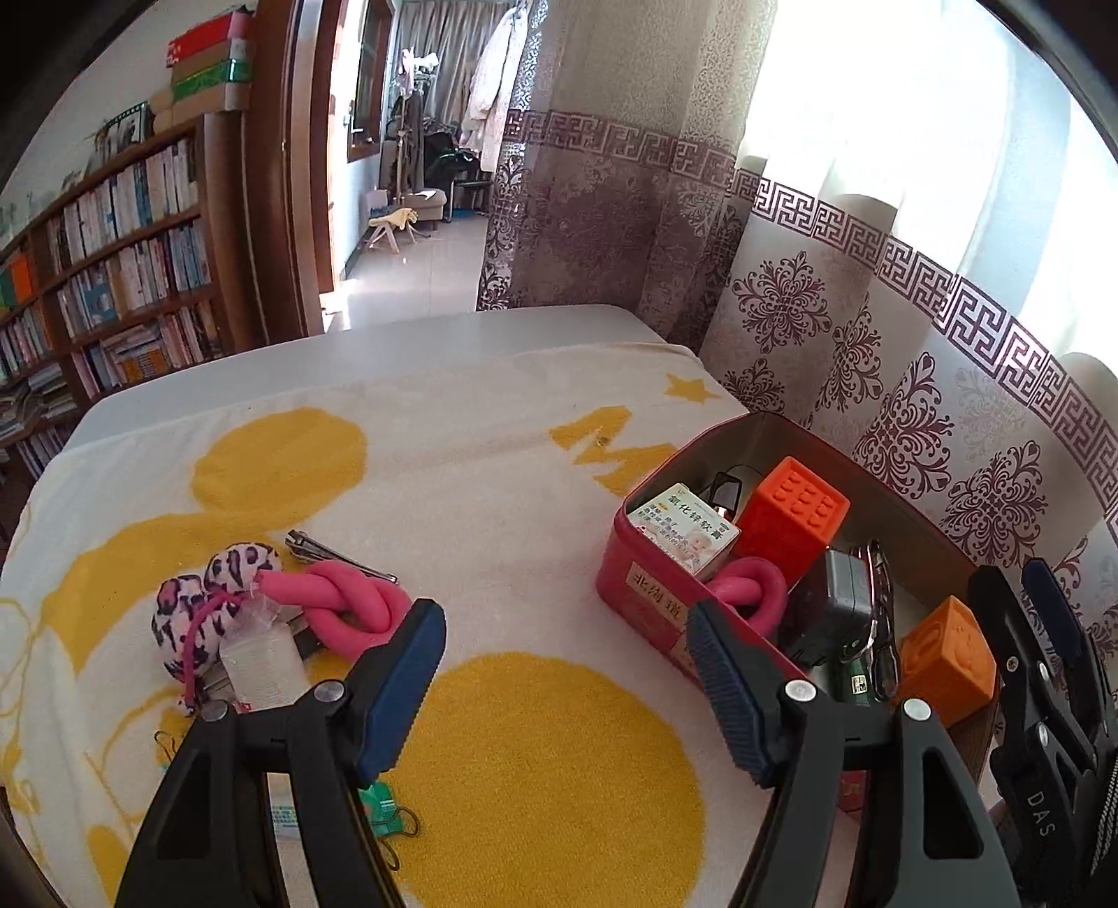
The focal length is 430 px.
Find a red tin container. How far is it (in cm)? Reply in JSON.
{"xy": [647, 594], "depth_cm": 19.6}
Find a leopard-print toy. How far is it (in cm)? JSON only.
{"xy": [210, 601], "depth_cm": 15.2}
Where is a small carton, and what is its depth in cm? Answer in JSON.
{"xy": [689, 528], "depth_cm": 20.8}
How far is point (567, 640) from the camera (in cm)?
20.9
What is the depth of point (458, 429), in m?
0.316
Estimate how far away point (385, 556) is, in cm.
22.9
